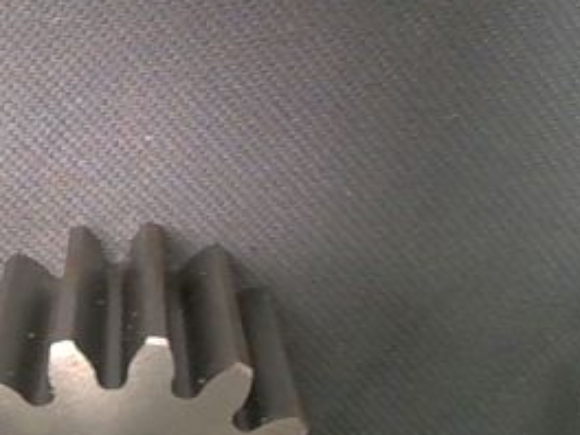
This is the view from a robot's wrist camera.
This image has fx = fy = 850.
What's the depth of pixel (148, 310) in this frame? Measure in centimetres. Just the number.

8.1

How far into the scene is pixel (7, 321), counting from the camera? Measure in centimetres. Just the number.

8.3

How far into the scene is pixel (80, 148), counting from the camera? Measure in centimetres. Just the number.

9.3

